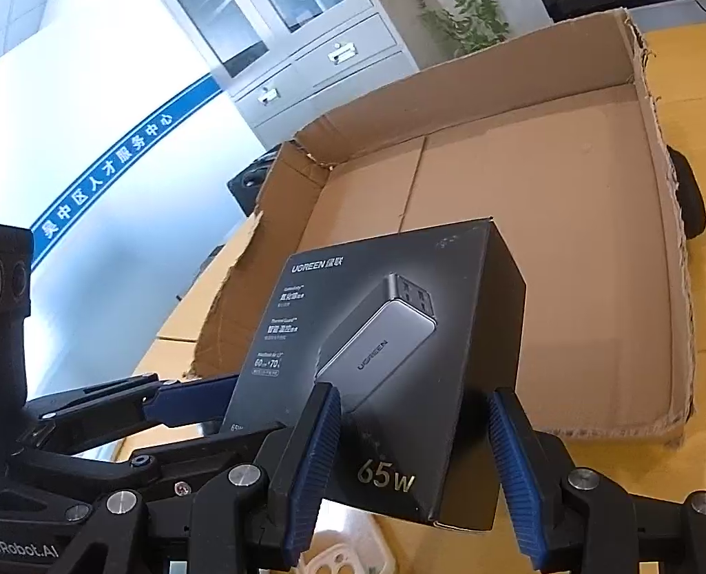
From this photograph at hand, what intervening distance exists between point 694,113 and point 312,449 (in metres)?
0.546

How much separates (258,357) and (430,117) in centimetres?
38.8

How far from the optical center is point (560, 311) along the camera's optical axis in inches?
10.88

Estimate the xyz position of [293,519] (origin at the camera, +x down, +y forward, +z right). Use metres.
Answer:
(0.045, 0.073, -0.013)

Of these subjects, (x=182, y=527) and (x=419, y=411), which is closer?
(x=182, y=527)

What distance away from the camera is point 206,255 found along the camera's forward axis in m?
1.638

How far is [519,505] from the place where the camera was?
7.8 centimetres

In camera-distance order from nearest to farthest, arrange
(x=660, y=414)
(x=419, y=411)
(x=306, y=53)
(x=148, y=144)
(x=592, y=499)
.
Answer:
1. (x=592, y=499)
2. (x=419, y=411)
3. (x=660, y=414)
4. (x=306, y=53)
5. (x=148, y=144)

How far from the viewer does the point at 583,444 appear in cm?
22.3

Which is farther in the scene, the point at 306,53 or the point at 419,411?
the point at 306,53

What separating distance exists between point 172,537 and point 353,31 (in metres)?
1.348

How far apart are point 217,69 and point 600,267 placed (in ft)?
5.427

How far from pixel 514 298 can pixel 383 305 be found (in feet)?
0.168

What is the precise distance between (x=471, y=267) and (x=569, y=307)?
0.180 meters

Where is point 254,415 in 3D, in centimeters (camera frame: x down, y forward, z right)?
(4.9, 15.5, -3.8)

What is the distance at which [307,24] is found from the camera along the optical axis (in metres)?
1.178

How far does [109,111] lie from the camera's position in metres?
1.274

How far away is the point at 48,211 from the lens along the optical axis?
114.3cm

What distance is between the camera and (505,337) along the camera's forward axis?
137 millimetres

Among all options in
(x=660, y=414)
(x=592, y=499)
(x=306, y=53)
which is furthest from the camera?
(x=306, y=53)

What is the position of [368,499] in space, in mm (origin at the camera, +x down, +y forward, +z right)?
(61, 112, 3)

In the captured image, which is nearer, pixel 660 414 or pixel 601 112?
pixel 660 414

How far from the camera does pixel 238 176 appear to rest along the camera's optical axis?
147.4 centimetres
